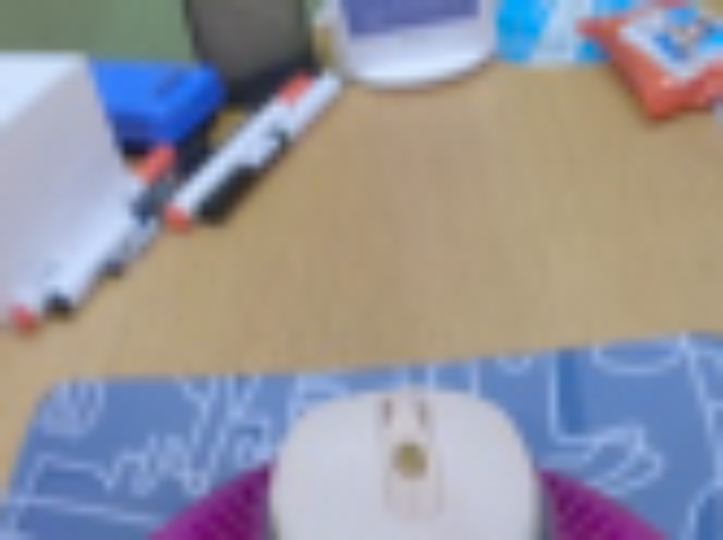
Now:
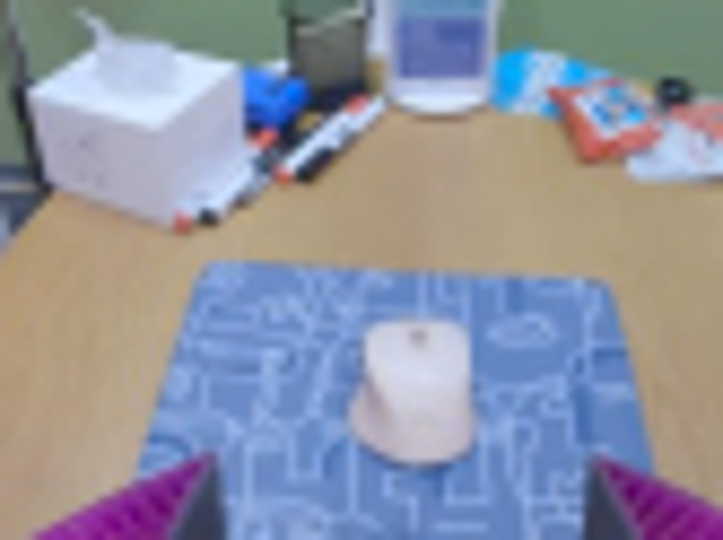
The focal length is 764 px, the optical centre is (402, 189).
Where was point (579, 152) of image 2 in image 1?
[643, 108]
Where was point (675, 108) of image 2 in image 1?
out of view
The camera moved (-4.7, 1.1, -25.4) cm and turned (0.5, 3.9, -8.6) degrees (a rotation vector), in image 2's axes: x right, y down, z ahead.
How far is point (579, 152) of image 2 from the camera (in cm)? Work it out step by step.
Same point in image 1: (643, 108)
Lens distortion: too large to triangulate
Depth by eye ≈ 69.3 cm
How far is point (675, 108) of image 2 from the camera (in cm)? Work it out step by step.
Same point in image 1: out of view, so can't triangulate
Depth by eye ≈ 77.1 cm
